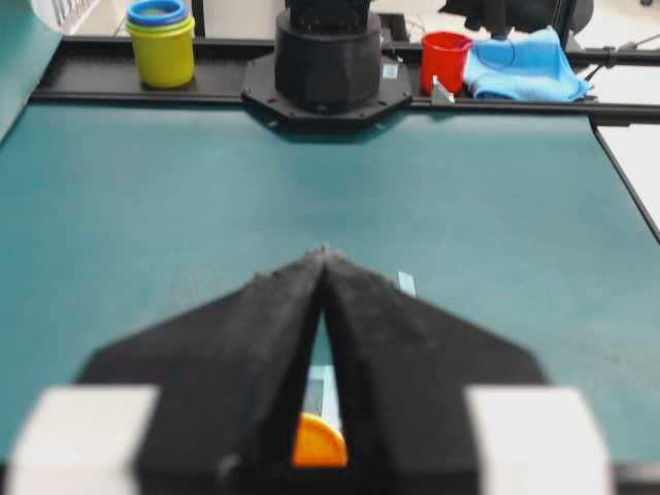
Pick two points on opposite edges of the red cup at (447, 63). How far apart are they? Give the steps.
Real span ≈ 5.5 cm
Endpoints: (422, 62), (465, 64)
Apparent span = √((465 − 422)² + (64 − 62)²) = 43 px
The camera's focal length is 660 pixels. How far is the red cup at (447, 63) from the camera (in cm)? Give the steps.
Depth = focal length × real span / apparent span = 660 × 5.5 / 43 = 84.4 cm
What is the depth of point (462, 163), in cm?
72.6
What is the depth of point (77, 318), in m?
0.514
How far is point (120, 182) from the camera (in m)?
0.681
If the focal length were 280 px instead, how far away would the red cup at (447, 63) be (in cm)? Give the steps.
Depth = focal length × real span / apparent span = 280 × 5.5 / 43 = 35.8 cm
